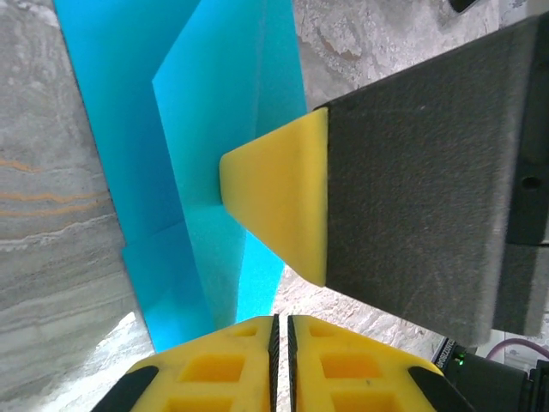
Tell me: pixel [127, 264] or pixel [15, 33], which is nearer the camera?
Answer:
pixel [15, 33]
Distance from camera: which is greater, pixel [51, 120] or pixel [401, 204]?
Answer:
pixel [51, 120]
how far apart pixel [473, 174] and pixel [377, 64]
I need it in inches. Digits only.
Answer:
6.6
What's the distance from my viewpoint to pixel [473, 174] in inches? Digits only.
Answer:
2.1
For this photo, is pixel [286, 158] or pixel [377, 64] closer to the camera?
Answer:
pixel [286, 158]
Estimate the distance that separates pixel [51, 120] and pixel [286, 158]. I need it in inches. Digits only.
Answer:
2.4
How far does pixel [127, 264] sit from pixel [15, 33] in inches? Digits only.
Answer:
2.5
